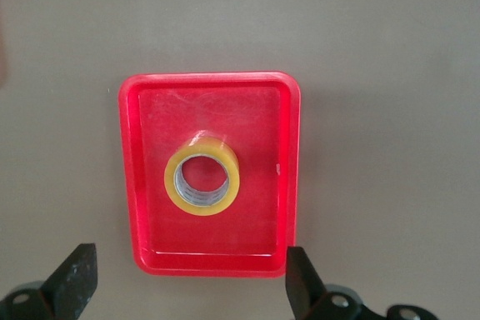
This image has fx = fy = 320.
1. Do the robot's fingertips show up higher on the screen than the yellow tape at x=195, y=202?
no
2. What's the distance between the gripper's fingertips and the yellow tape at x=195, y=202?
33.5 cm
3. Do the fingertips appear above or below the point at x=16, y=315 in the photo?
above
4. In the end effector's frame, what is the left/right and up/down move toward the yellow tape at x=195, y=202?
1.7 cm left; 7.9 cm down
